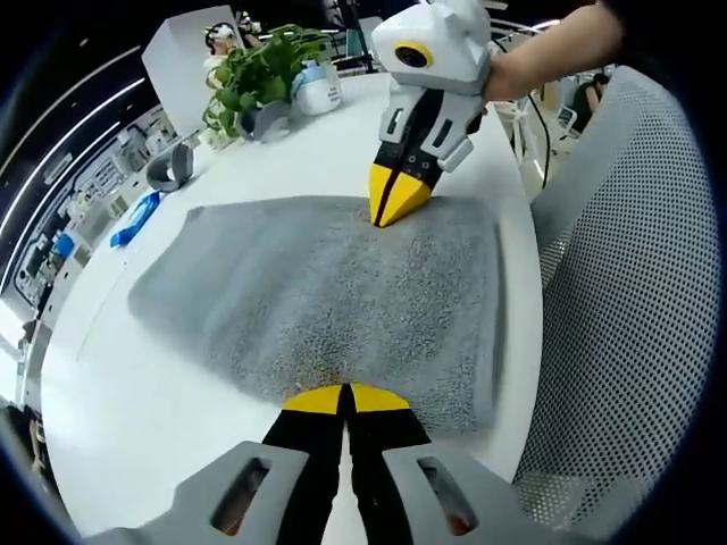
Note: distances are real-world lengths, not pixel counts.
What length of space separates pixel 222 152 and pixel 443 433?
2.446ft

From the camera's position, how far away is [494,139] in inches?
11.16

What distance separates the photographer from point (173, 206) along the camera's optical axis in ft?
1.278

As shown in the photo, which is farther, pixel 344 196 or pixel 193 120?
pixel 193 120

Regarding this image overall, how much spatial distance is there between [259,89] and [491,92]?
53.9cm

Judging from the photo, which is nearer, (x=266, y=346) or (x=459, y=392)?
(x=459, y=392)

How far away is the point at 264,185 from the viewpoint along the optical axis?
0.305 meters

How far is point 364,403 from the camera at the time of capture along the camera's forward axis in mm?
87

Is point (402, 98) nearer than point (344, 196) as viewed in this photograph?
Yes

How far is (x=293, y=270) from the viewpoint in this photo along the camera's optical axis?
0.570ft

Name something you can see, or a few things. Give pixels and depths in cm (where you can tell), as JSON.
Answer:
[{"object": "white table", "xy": [148, 443]}, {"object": "white bottle", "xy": [315, 89], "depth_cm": 45.2}, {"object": "towel", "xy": [329, 284], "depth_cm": 16.0}, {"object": "grey tape roll", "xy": [170, 170]}, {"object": "potted plant", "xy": [259, 70]}, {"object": "mesh chair", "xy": [619, 295]}]

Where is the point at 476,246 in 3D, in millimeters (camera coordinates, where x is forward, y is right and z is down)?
(160, 89, -22)

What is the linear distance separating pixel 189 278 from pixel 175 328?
56mm

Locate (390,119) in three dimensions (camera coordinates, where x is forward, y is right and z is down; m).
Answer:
(0.170, 0.029, -0.131)

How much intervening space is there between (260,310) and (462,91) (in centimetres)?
21.5

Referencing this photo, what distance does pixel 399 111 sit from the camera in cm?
16.6

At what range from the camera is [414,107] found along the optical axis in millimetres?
157

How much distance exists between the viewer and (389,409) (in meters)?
0.081
